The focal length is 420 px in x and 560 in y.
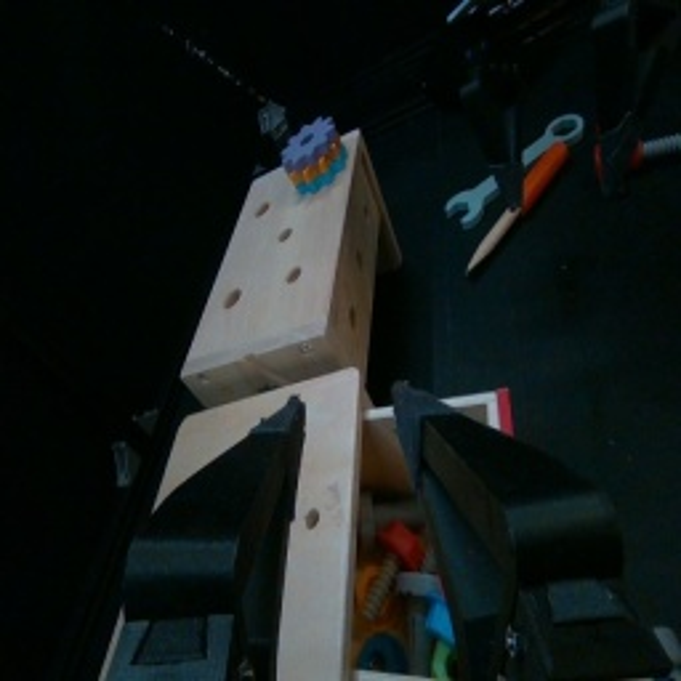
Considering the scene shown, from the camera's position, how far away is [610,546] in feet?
0.238

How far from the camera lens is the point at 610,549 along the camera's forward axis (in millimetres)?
73

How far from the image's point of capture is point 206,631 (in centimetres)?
6.8

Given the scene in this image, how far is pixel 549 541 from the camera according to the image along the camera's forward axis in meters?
0.072

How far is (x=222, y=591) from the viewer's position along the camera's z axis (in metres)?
0.068

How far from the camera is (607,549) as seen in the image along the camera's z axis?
0.238 ft

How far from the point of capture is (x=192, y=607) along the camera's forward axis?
0.068 metres

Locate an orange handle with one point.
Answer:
[544, 171]
